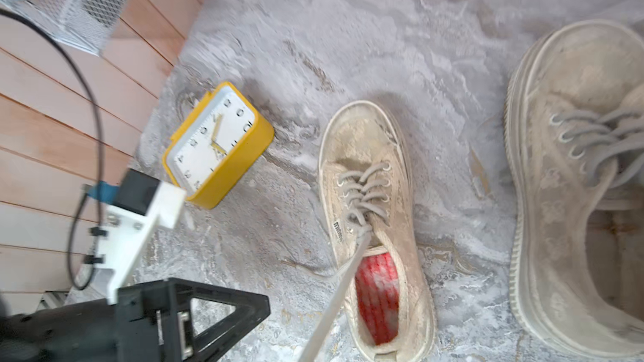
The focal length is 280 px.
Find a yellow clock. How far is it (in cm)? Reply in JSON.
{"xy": [222, 136], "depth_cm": 38.9}
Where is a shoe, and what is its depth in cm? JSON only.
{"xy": [606, 175], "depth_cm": 18.2}
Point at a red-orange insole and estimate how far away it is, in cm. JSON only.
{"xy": [378, 278], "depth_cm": 24.9}
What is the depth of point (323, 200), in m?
0.318
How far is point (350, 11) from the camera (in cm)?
38.4
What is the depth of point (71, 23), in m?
0.335
